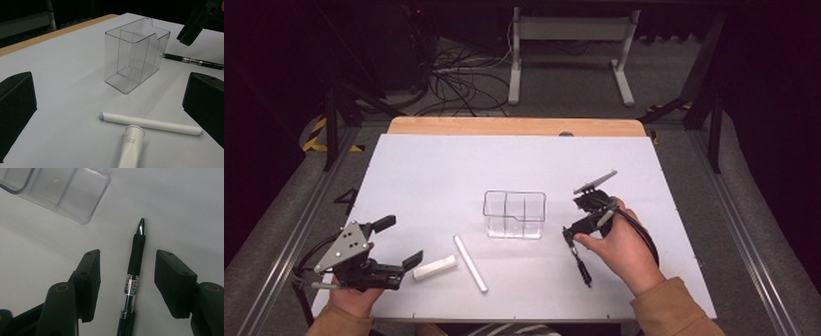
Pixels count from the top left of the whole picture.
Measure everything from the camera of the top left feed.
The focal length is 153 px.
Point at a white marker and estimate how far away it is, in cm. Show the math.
Pixel: (149, 122)
Endpoints: (99, 116), (201, 131)
Apparent span = √((201 − 99)² + (131 − 116)²) = 103 px
Real span ≈ 14.7 cm
Depth = focal length × real span ÷ apparent span = 153 × 14.7 ÷ 103 = 21.8 cm
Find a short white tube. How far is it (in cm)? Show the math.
Pixel: (131, 147)
Endpoints: (122, 145), (142, 149)
Apparent span = √((142 − 122)² + (149 − 145)²) = 20 px
Real span ≈ 2.4 cm
Depth = focal length × real span ÷ apparent span = 153 × 2.4 ÷ 20 = 18.4 cm
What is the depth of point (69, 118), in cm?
24.3
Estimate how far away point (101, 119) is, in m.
0.24
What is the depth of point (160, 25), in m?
0.58
